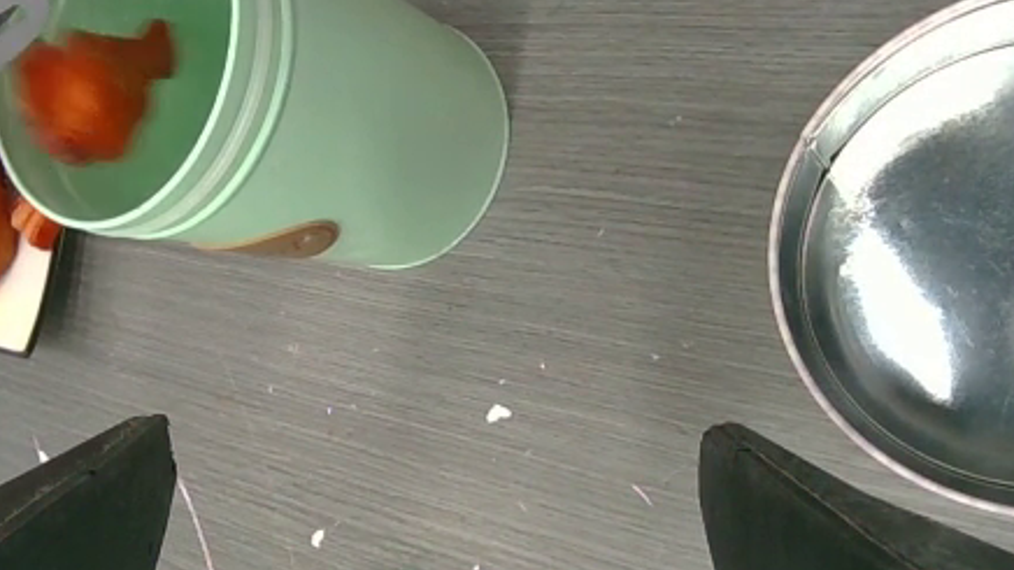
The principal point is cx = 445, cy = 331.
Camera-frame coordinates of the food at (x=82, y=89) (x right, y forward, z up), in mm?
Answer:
(-98, 245, 65)
